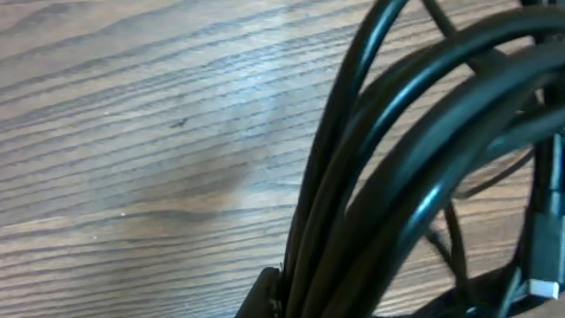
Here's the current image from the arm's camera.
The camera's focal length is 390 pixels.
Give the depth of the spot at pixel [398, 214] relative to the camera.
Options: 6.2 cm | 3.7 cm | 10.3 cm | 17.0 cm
6.2 cm
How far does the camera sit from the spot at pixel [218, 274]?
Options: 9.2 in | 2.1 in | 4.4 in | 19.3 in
9.2 in
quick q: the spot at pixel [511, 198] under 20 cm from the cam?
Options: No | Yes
No
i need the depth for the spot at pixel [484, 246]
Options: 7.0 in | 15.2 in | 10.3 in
10.3 in
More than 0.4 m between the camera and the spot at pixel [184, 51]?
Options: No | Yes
No
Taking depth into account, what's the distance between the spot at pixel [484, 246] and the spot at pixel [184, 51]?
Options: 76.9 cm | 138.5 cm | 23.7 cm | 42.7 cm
23.7 cm
